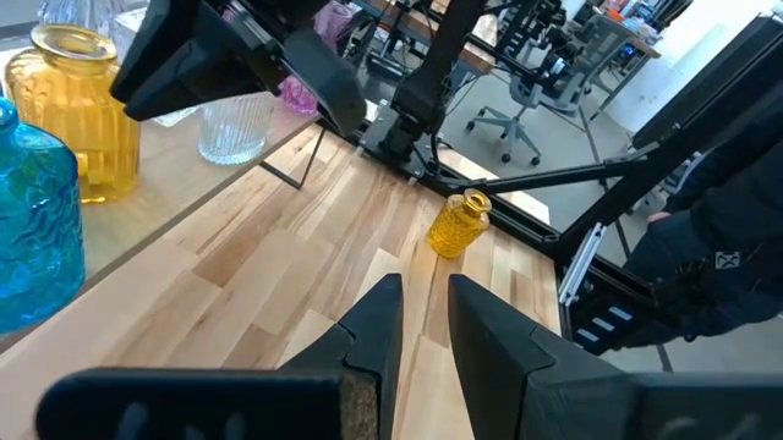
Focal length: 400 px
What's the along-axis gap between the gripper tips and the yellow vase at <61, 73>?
Roughly 0.133 m
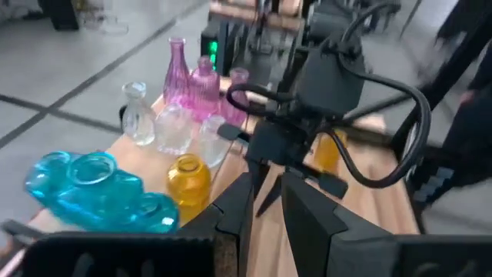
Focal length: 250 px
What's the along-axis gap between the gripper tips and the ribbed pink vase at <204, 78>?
Roughly 0.384 m
